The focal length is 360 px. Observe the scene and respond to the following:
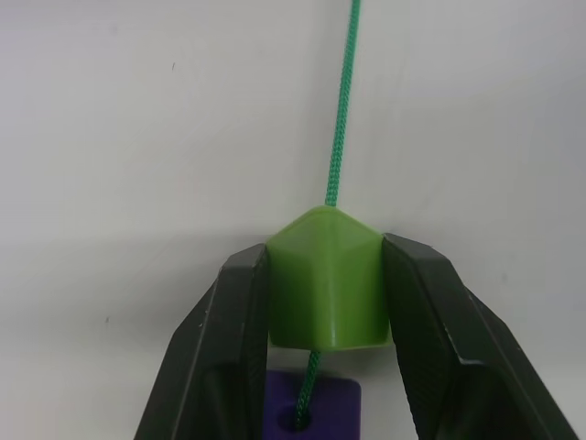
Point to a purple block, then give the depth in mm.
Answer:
(316,408), 89 mm

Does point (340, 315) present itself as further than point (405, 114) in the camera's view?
No

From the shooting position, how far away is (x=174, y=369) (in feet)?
0.198

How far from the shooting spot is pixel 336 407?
90 mm

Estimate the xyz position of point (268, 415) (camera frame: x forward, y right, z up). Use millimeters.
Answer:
(87, -6, -48)

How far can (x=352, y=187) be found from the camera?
105 mm

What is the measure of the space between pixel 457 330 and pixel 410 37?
8.8cm

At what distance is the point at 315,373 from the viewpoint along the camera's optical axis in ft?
0.309

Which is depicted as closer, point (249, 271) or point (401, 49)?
point (249, 271)

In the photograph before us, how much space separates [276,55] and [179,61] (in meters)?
0.034

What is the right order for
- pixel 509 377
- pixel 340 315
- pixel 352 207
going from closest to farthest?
1. pixel 509 377
2. pixel 340 315
3. pixel 352 207

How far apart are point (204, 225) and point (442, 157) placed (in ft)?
0.238

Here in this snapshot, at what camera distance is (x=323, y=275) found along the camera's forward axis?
83 millimetres

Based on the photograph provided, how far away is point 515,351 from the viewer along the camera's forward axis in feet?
0.200

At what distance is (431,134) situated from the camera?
0.344ft

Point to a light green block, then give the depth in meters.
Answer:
[325, 280], 0.082 meters

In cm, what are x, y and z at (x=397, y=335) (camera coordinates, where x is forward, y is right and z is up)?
(8.1, 2.3, -2.6)

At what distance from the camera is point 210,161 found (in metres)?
0.112
